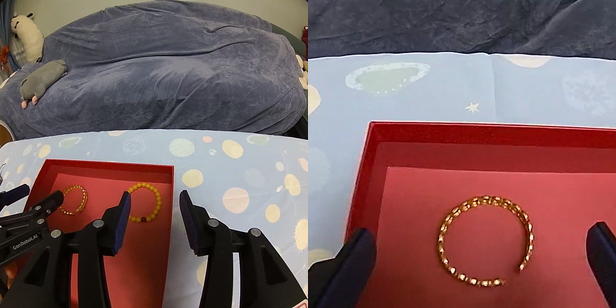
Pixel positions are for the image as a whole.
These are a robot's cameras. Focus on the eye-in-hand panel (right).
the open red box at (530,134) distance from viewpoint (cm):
18.6
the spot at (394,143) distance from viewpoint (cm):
19.6
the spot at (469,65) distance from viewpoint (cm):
27.7
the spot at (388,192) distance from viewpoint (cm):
20.9
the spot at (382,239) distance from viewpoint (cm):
19.3
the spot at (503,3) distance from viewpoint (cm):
61.8
